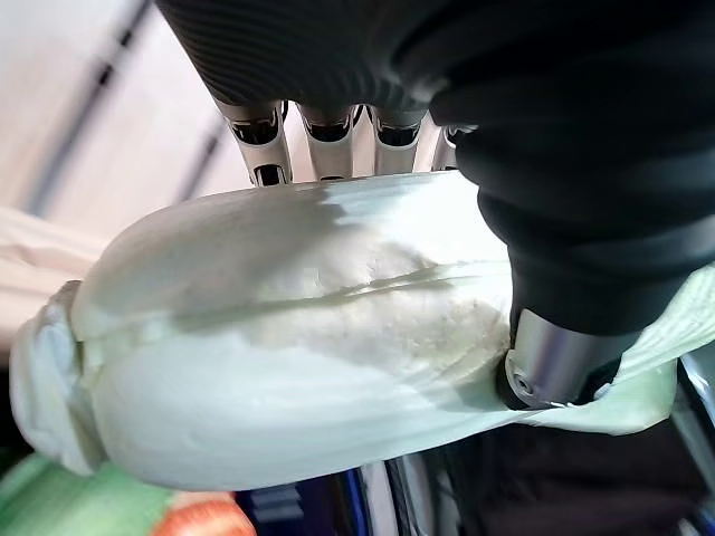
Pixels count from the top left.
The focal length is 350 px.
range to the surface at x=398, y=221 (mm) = 107
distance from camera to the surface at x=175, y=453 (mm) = 96
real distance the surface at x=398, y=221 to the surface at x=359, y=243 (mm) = 15
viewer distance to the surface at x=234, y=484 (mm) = 107
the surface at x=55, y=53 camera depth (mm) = 183
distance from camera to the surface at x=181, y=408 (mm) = 92
